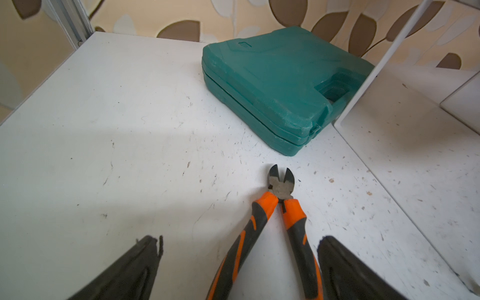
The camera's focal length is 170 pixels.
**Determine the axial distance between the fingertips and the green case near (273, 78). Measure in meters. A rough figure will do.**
The green case near (273, 78): 0.17 m.

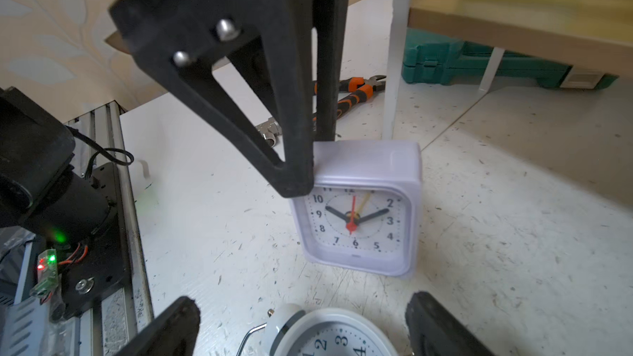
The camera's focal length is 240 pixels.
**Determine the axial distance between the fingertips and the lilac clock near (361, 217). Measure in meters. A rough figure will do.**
The lilac clock near (361, 217): 0.03 m.

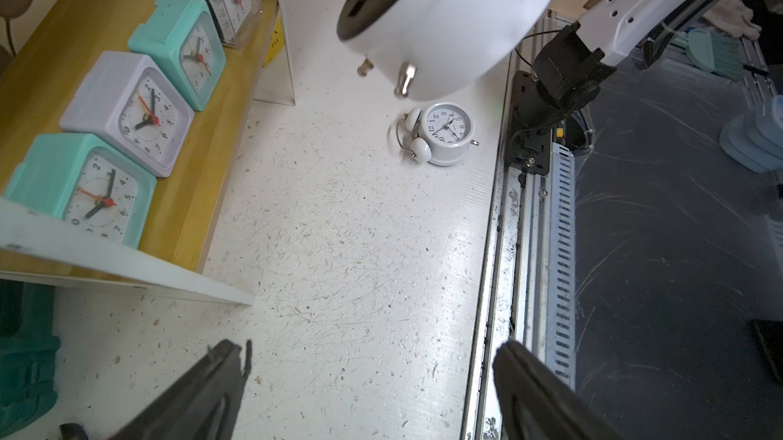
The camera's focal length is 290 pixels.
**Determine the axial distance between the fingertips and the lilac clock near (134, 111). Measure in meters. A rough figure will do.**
The lilac clock near (134, 111): 0.13 m.

